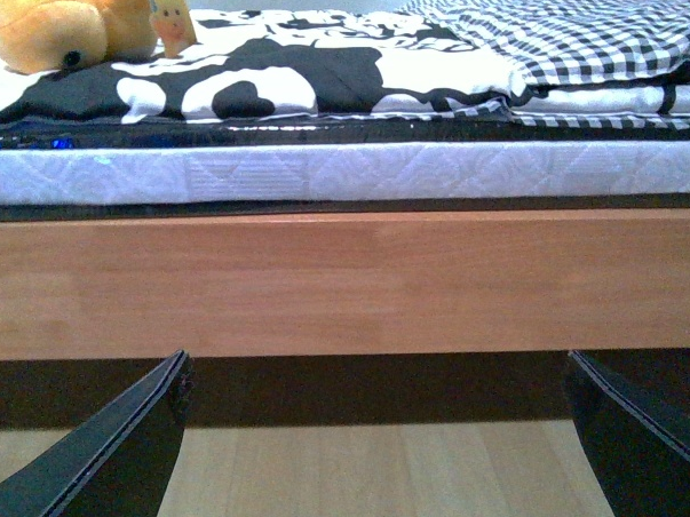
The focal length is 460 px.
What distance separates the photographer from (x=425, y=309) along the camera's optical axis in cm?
48.1

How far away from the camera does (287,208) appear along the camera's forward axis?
0.438 meters

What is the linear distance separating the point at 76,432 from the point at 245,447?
2.240 ft

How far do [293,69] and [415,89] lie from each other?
0.397ft

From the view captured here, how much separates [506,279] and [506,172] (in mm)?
108

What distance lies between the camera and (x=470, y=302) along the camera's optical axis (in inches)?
18.87

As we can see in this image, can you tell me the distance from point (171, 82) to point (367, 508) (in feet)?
1.888

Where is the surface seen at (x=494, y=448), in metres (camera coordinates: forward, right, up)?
(0.695, 0.230, -0.293)

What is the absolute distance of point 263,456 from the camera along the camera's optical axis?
2.225 feet

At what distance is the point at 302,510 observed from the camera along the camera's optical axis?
1.999 ft

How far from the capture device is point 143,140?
0.400m

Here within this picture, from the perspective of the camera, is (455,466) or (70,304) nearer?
(70,304)

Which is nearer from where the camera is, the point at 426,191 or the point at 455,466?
the point at 426,191

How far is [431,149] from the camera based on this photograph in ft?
1.388

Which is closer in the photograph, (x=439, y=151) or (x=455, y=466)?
(x=439, y=151)

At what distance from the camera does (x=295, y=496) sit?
62.5cm

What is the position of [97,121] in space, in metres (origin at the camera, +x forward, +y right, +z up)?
(0.403, -0.221, 0.123)

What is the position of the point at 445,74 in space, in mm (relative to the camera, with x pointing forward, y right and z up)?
(434, 95, 174)

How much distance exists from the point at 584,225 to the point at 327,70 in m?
0.290

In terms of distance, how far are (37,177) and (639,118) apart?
1.860ft

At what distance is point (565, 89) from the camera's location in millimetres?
444
